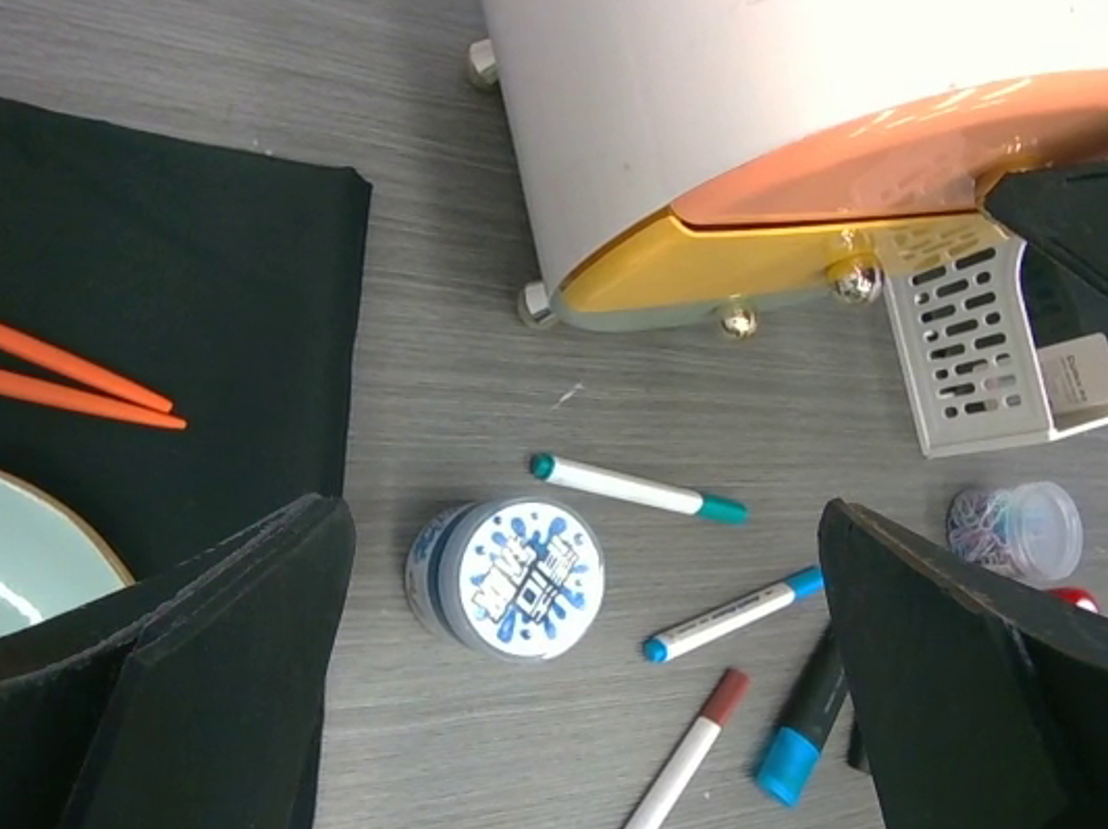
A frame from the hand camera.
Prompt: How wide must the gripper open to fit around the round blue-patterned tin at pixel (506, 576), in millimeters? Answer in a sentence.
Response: The true width of the round blue-patterned tin at pixel (506, 576) is 58 mm.

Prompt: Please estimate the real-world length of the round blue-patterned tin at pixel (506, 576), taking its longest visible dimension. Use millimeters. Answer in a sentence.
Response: The estimate for the length of the round blue-patterned tin at pixel (506, 576) is 85 mm.

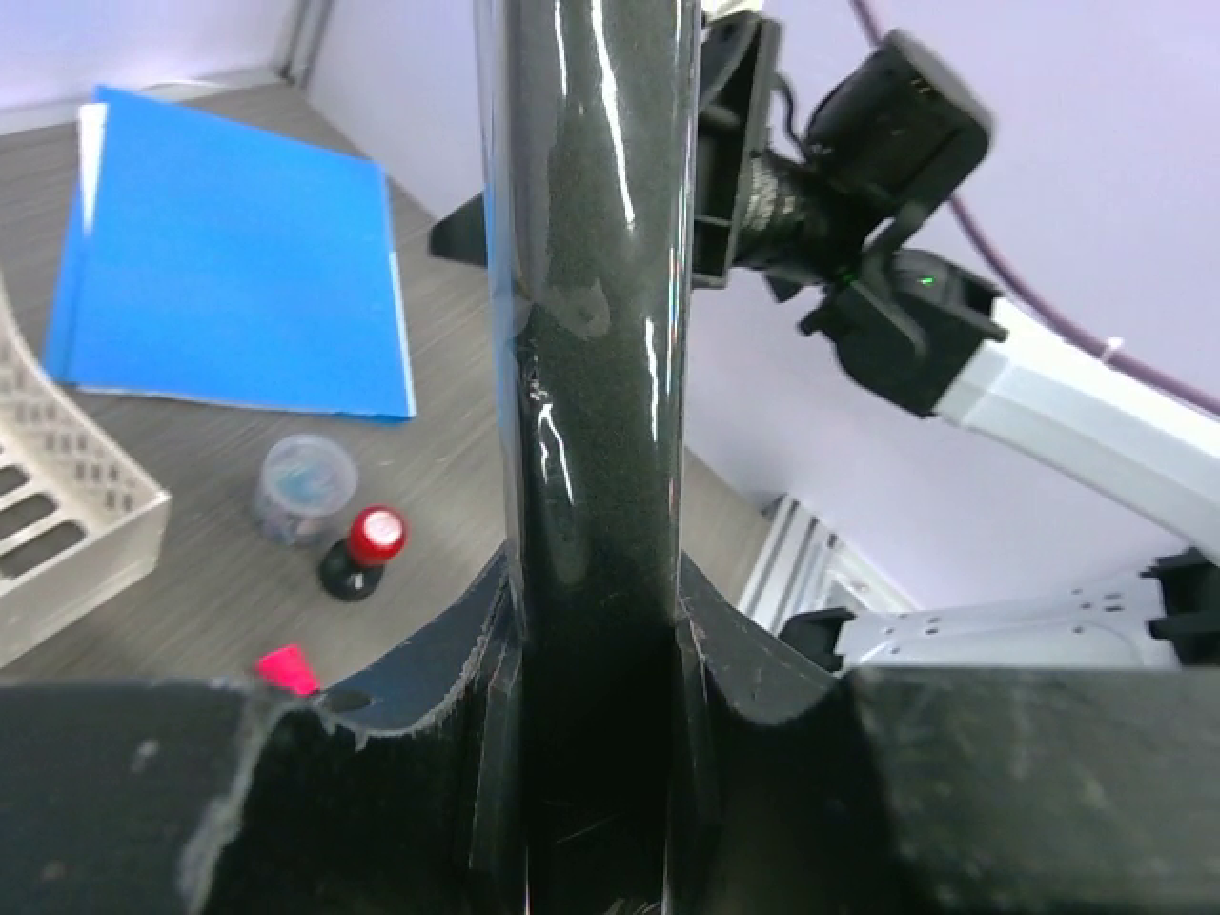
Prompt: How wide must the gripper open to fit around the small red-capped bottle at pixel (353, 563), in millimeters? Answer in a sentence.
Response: The true width of the small red-capped bottle at pixel (353, 563) is 30 mm.

